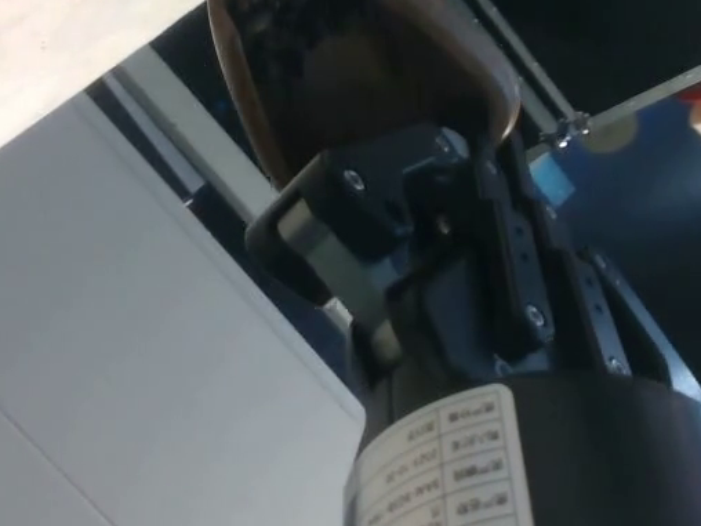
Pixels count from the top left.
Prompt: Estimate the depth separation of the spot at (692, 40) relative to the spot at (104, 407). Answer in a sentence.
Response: My estimate is 0.33m.

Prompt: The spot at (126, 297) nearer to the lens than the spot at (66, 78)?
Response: no

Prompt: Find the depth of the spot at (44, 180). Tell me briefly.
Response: About 1.29m from the camera.

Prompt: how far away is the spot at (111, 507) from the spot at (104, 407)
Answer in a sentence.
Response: They're about 0.15m apart.

